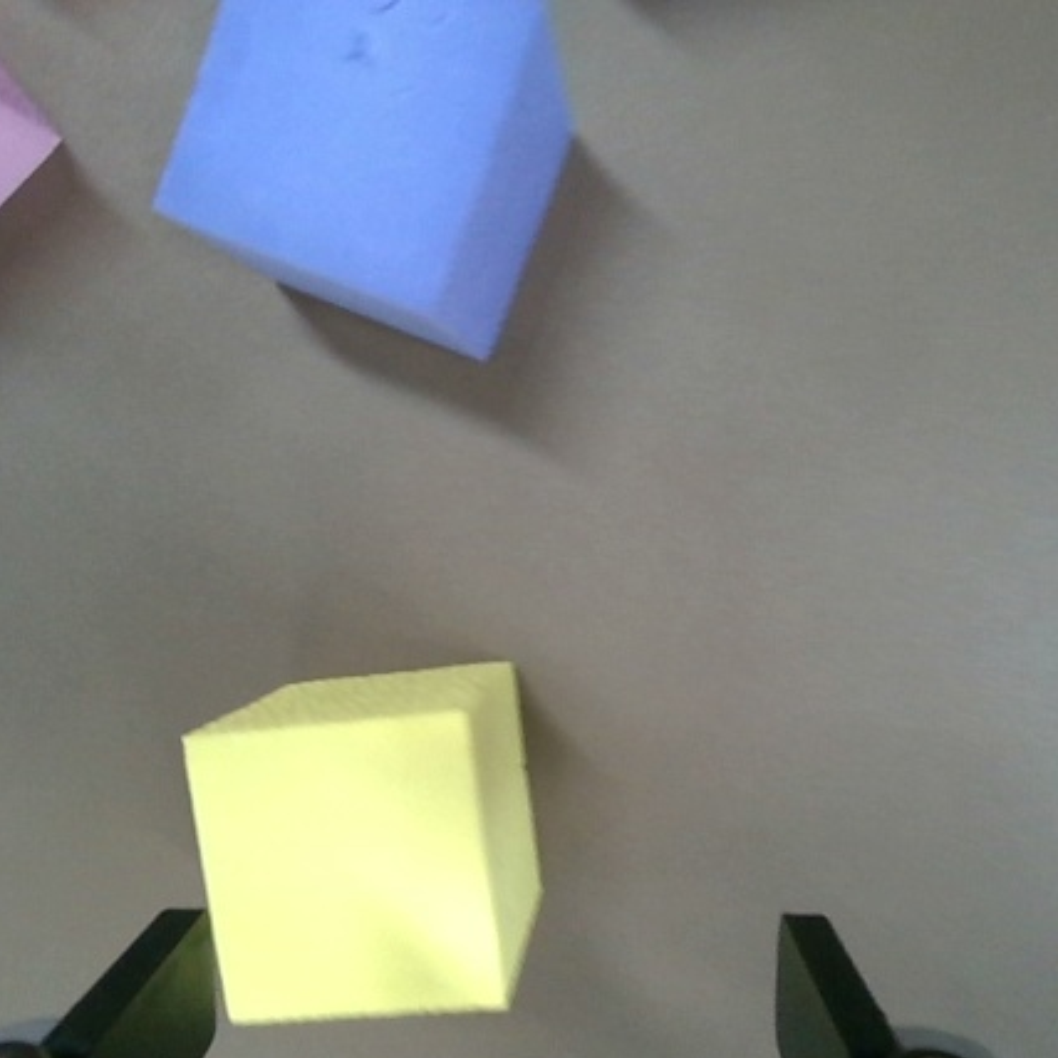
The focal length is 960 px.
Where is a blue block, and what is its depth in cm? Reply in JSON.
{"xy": [367, 147], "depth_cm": 18.0}
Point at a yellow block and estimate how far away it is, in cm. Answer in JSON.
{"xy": [362, 804], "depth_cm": 19.2}
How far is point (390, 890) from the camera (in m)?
0.193
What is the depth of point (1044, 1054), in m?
0.243
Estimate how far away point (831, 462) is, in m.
0.234
